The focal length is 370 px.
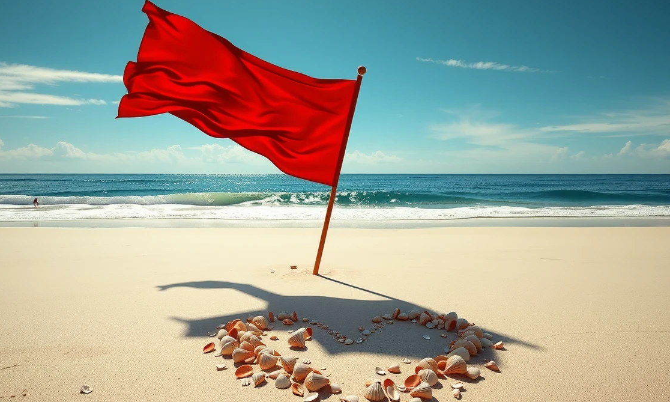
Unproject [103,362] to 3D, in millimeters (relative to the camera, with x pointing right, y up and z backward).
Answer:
(-1695, -1183, -2654)

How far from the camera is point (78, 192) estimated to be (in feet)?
122

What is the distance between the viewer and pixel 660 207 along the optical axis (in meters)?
18.6

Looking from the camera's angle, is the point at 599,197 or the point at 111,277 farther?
the point at 599,197

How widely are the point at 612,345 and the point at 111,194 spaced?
44.4 metres

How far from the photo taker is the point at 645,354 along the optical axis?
2804 millimetres

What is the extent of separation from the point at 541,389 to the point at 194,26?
5062 mm

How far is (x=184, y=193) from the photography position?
34.3m

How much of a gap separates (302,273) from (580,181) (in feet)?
215

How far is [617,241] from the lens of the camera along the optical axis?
8.26 metres

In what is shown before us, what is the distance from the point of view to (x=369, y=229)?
35.2 feet

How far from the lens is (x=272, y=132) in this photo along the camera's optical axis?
4587 mm

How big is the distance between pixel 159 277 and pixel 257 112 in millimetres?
2603

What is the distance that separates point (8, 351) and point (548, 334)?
4.43 m

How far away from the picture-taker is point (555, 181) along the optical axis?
5732 centimetres

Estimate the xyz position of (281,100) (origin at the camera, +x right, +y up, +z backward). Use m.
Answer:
(-0.66, 1.23, -4.56)

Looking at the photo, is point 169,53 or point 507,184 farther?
point 507,184

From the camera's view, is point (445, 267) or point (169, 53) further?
point (445, 267)

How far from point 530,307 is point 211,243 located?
611 centimetres

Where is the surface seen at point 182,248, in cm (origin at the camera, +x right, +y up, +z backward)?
(-299, -93, -718)

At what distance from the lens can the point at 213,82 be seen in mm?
4561

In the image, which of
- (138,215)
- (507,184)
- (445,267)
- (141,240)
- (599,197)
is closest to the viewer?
(445,267)

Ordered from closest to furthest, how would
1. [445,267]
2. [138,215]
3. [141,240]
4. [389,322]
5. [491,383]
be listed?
[491,383]
[389,322]
[445,267]
[141,240]
[138,215]
